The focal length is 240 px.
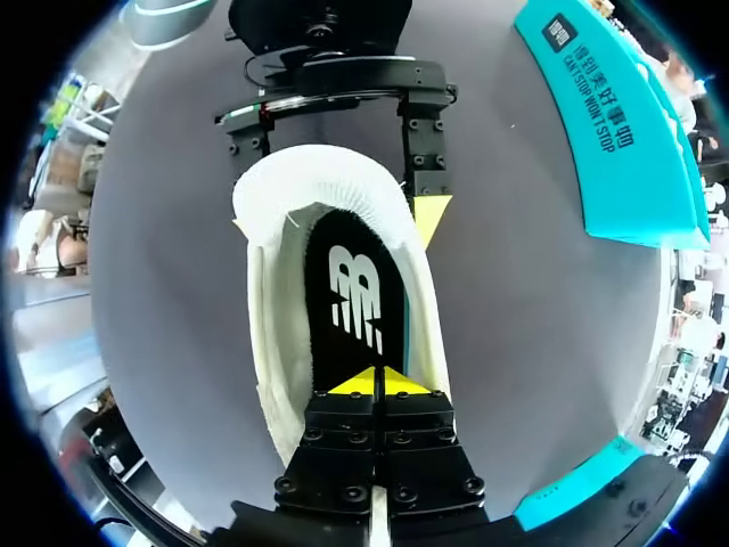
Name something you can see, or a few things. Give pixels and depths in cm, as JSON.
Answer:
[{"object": "black insole", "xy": [354, 295], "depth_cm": 12.3}]

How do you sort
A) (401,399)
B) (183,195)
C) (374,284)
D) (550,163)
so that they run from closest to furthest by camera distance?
(401,399), (374,284), (183,195), (550,163)

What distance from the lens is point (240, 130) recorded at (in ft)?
0.31

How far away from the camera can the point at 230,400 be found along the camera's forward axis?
6.62 inches

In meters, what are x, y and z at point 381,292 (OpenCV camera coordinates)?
(0.000, 0.006, 0.119)

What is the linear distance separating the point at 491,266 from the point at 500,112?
0.504 ft

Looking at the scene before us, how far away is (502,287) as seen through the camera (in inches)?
7.03

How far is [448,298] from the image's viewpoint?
0.575 ft

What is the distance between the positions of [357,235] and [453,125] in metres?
0.14

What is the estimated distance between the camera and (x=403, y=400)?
83 millimetres

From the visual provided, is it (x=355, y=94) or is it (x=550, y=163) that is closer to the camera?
(x=355, y=94)

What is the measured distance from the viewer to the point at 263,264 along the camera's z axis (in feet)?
0.27

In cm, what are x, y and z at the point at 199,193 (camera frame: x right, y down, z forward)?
(-15.6, -7.5, 15.3)

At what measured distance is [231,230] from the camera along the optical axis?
6.26 inches

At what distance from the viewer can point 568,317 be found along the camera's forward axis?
188 millimetres

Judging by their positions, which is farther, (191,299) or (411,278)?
(191,299)

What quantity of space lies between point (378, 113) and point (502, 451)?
36.1 centimetres

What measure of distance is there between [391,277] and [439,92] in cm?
10.0
